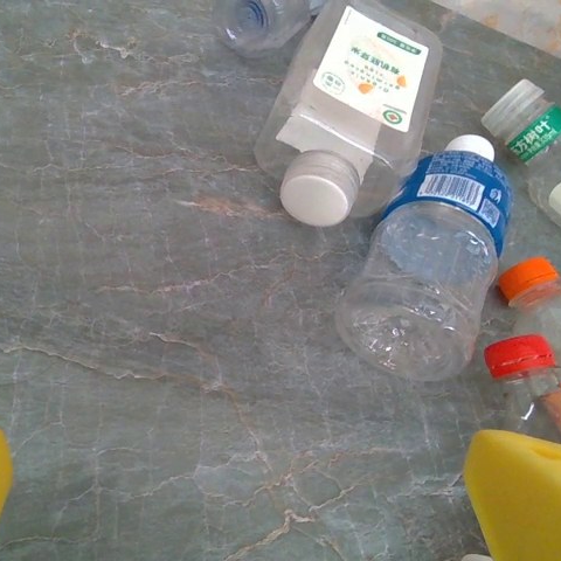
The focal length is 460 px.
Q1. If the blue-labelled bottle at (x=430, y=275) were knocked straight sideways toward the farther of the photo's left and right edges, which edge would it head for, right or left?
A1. left

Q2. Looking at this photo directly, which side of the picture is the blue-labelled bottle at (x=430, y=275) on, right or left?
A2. right

